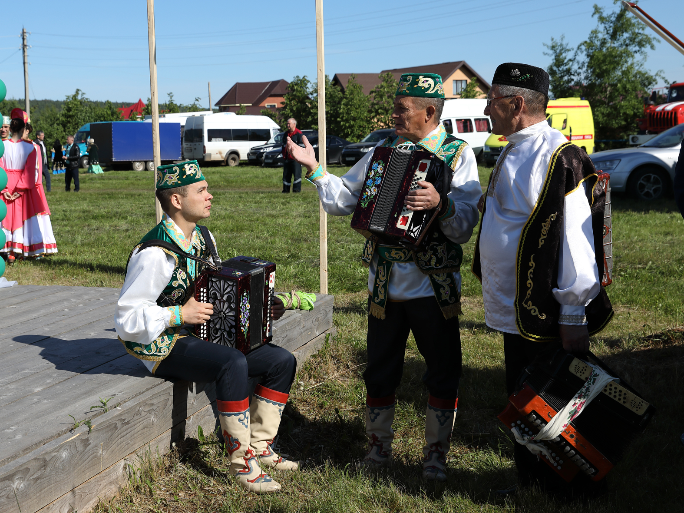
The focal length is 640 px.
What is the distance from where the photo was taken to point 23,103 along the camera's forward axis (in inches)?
2189

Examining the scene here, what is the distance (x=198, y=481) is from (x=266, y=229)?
7.59 meters

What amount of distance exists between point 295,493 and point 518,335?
53.2 inches

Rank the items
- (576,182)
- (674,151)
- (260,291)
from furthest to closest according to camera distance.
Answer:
1. (674,151)
2. (260,291)
3. (576,182)

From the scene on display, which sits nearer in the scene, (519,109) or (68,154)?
(519,109)

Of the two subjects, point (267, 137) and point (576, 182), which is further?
point (267, 137)

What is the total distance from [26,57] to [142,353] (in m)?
47.1

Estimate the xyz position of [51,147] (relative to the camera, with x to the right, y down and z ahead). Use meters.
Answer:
(-16.73, -6.25, 36.81)

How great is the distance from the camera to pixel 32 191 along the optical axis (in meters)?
8.69

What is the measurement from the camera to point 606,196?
2.79 meters

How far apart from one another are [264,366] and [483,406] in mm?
1660

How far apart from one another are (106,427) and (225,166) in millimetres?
27591

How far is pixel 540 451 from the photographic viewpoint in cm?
277

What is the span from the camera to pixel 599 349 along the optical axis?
521cm

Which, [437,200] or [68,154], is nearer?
[437,200]

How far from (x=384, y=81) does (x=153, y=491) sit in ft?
120

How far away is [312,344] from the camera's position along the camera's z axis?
16.7 ft

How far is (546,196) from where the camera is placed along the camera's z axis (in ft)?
8.60

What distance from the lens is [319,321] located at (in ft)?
17.1

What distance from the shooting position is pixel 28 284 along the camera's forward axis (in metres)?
6.35

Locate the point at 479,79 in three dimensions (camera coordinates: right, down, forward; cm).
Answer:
(1168, -1509, 5505)

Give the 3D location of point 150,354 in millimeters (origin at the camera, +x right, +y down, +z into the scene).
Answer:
(-981, 504, 3290)

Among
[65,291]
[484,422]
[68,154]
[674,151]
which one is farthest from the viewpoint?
[68,154]
